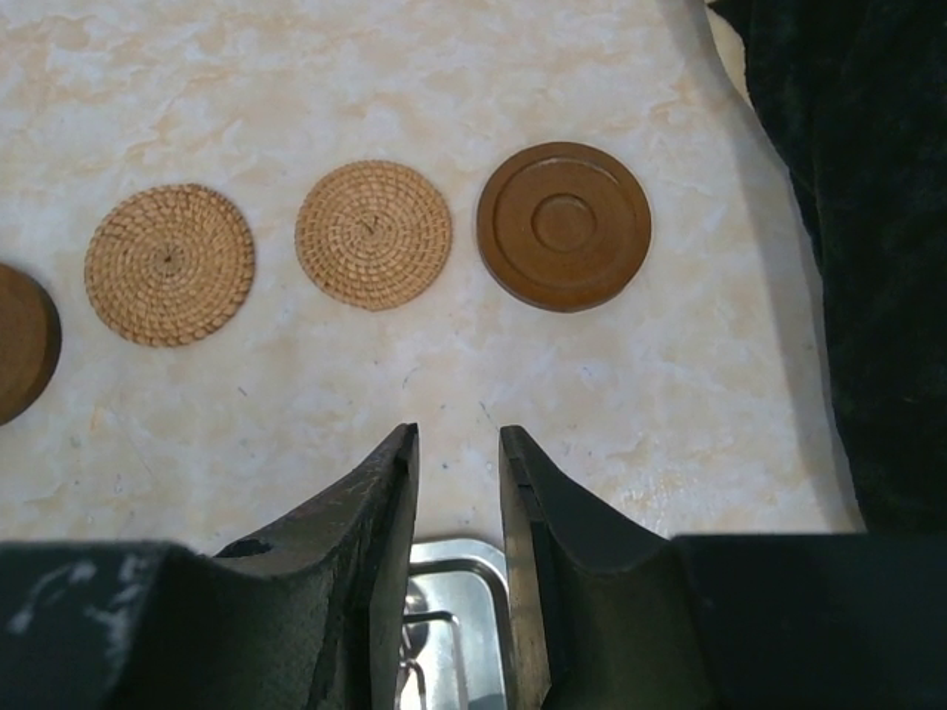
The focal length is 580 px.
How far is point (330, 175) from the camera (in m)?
0.372
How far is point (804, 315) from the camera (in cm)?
35.9
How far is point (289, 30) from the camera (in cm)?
39.5
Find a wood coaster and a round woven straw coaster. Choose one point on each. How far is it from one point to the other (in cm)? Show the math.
Wood coaster: at (564, 215), depth ≈ 36.5 cm
Round woven straw coaster: at (169, 258), depth ≈ 36.4 cm
Offset across the image ≈ 25.1 cm
Depth offset = 36.5 − 36.4 = 0.1 cm
Total distance = √(offset across the image² + depth offset²) = √(25.1² + 0.1²) = 25.1 cm
